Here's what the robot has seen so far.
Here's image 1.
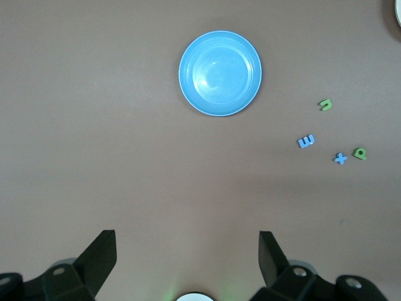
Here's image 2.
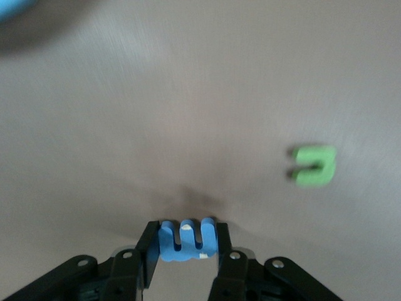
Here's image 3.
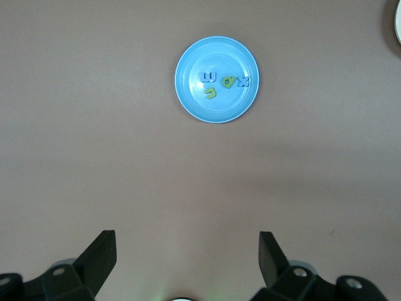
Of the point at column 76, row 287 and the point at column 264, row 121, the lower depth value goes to the point at column 76, row 287.
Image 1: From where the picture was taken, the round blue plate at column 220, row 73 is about 59.8 centimetres away.
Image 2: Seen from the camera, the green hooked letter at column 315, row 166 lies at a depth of 15.6 centimetres.
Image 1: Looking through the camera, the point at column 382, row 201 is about 63.4 centimetres away.
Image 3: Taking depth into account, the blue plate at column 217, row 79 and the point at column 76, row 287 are 55.6 centimetres apart.
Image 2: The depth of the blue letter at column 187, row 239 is 15.3 centimetres.
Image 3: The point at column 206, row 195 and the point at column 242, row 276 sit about 26.0 centimetres from each other.
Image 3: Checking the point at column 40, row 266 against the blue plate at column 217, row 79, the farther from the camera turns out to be the point at column 40, row 266.
